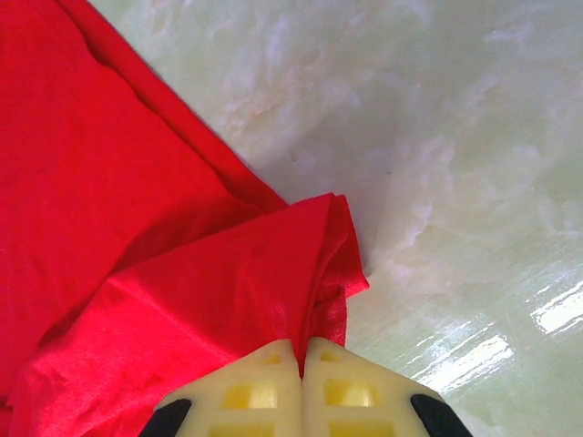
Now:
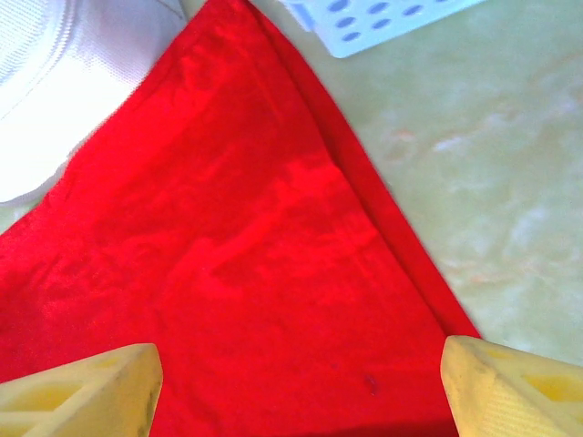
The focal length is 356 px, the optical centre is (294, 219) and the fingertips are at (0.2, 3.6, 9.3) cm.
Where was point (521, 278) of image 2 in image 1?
[287, 95]
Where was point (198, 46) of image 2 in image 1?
out of view
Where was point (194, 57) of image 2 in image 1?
out of view
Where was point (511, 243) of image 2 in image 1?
[270, 65]
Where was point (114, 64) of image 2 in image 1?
out of view
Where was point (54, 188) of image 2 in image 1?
out of view
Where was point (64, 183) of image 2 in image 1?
out of view
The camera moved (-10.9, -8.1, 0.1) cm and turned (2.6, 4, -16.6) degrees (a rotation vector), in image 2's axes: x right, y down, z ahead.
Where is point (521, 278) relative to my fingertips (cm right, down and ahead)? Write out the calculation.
In image 1: (287, 95)
Lens distortion: small
With the camera's turn undone = (287, 95) rotated by (-2.6, -4, 16.6) degrees = (296, 112)
Parallax in x = 296 - 521 = -225 px
Pixels from centre = 296 - 294 = 2 px
Depth = (focal length * move right - pixels from centre * move ahead) / parallax = (356 * (-10.9) - 2 * 0.1) / (-225) = (-3880.4 - 0.2) / (-225) = -3880.6 / (-225) = 17.2 cm
Right of the camera = (x - centre x) * depth / focal length = (521 - 294) * 17.2 / 356 = 11.0 cm
Down from the camera = (y - centre y) * depth / focal length = (278 - 219) * 17.2 / 356 = 2.9 cm
From the fingertips = (right, down, depth) - fingertips = (11.0, 2.9, 17.2) - (0.2, 3.6, 9.3) = (10.8, -0.7, 7.9) cm
Would closing now pinch that exact spot? no
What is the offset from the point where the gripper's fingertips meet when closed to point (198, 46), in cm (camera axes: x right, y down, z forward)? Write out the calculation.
In image 1: out of view, so can't triangulate
Estimated depth ~ 21.8 cm
Right of the camera = (x - centre x) * depth / focal length = (198 - 294) * 21.8 / 356 = -5.9 cm
Down from the camera = (y - centre y) * depth / focal length = (46 - 219) * 21.8 / 356 = -10.6 cm
From the fingertips = (right, down, depth) - fingertips = (-5.9, -10.6, 21.8) - (0.2, 3.6, 9.3) = (-6.1, -14.2, 12.5) cm
Would closing now pinch that exact spot? no
